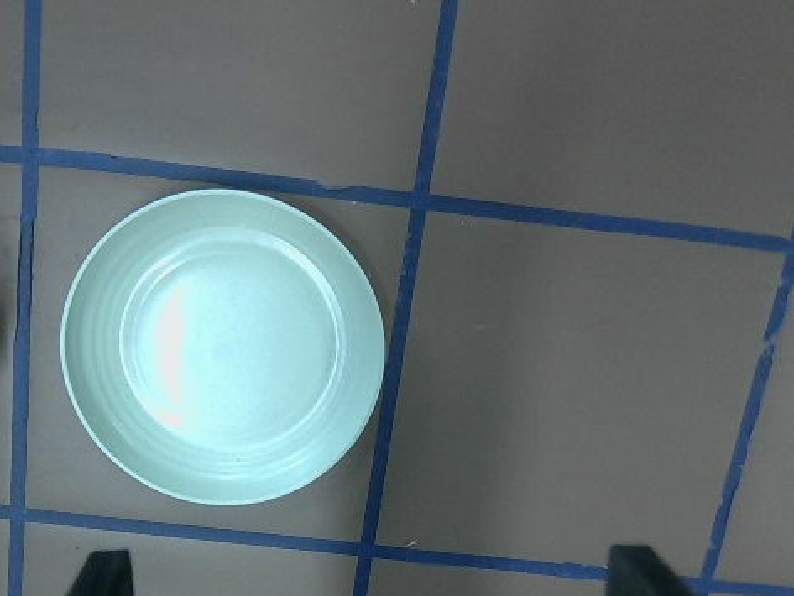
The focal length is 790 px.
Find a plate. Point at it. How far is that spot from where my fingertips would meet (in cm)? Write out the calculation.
Where the fingertips would meet: pixel (368, 562), depth ≈ 15.9 cm
Plate: pixel (222, 328), depth ≈ 49.0 cm
Forward = object depth - fingertip depth = 49.0 - 15.9 = 33.1 cm
Right of the fingertips ≈ -6.7 cm
Down from the fingertips ≈ -6.6 cm
Total distance = √(forward² + right² + down²) = √(33.1² + (-6.7)² + (-6.6)²) = 34.4 cm
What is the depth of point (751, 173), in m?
0.477
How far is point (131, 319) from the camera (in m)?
0.486
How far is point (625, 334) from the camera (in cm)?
50.2
